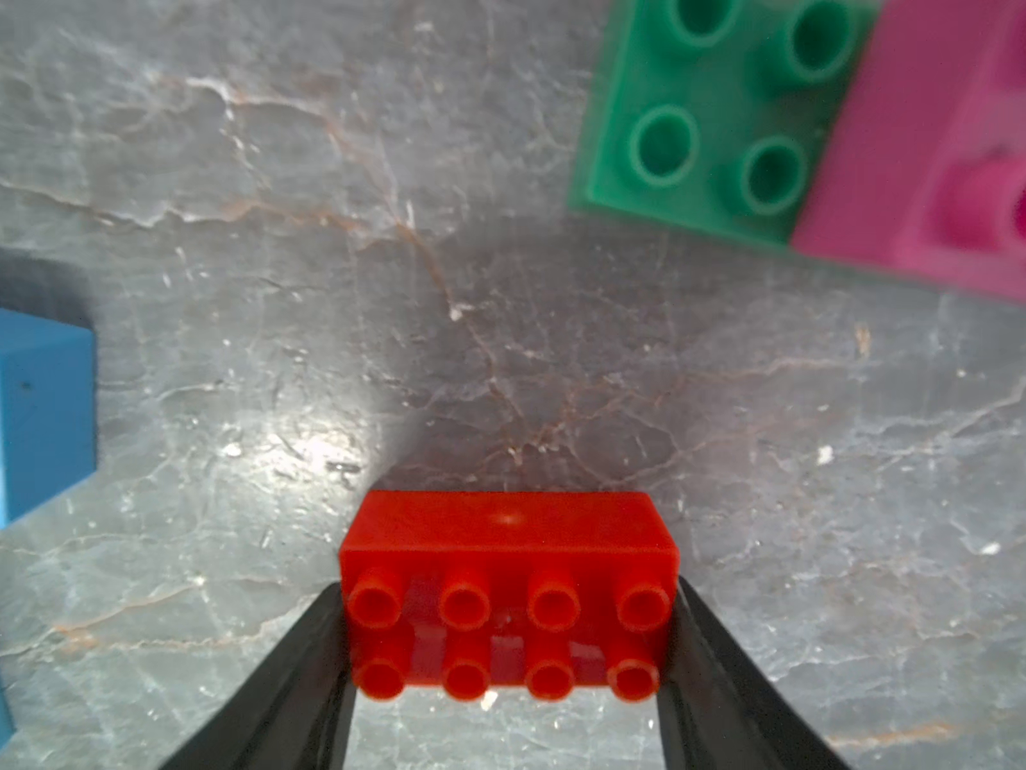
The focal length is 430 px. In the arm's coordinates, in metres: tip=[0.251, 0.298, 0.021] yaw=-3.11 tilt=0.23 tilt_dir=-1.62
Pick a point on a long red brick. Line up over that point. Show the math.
Long red brick: pixel (507, 586)
Spot straight below the gripper: (520, 622)
Offset right in the picture ~ -0.004 m
Offset up in the picture ~ 0.015 m
Picture right, in the arm's axes = (cos(yaw), sin(yaw)) = (cos(-3.11), sin(-3.11)) = (-1.000, -0.032)
Picture up, in the arm's axes = (-sin(yaw), cos(yaw)) = (0.032, -1.000)
Move = offset right * picture right + offset up * picture up = -0.004 * (-1.000, -0.032) + 0.015 * (0.032, -1.000) = (0.004, -0.015) m
New position = tip + move = (0.251, 0.298) + (0.004, -0.015) = (0.255, 0.283) m
Length of the move = sqrt(0.004**2 + (-0.015)**2) = 0.016 m
Lined up before the move (within 0.02 m)? 0.016 < 0.02, so yes
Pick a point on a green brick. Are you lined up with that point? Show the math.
Green brick: pixel (711, 113)
Spot straight below the gripper: (520, 622)
Offset right in the picture ~ 0.025 m
Offset up in the picture ~ 0.090 m
Picture right, in the arm's axes = (cos(yaw), sin(yaw)) = (cos(-3.11), sin(-3.11)) = (-1.000, -0.032)
Picture up, in the arm's axes = (-sin(yaw), cos(yaw)) = (0.032, -1.000)
Move = offset right * picture right + offset up * picture up = 0.025 * (-1.000, -0.032) + 0.090 * (0.032, -1.000) = (-0.022, -0.091) m
New position = tip + move = (0.251, 0.298) + (-0.022, -0.091) = (0.229, 0.207) m
Length of the move = sqrt((-0.022)**2 + (-0.091)**2) = 0.094 m
Lined up (within 0.02 m)? 0.094 >= 0.02, so no
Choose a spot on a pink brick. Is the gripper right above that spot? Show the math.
Pink brick: pixel (983, 153)
Spot straight below the gripper: (520, 622)
Offset right in the picture ~ 0.047 m
Offset up in the picture ~ 0.082 m
Picture right, in the arm's axes = (cos(yaw), sin(yaw)) = (cos(-3.11), sin(-3.11)) = (-1.000, -0.032)
Picture up, in the arm's axes = (-sin(yaw), cos(yaw)) = (0.032, -1.000)
Move = offset right * picture right + offset up * picture up = 0.047 * (-1.000, -0.032) + 0.082 * (0.032, -1.000) = (-0.044, -0.084) m
New position = tip + move = (0.251, 0.298) + (-0.044, -0.084) = (0.207, 0.214) m
Length of the move = sqrt((-0.044)**2 + (-0.084)**2) = 0.095 m
Lined up (within 0.02 m)? 0.095 >= 0.02, so no
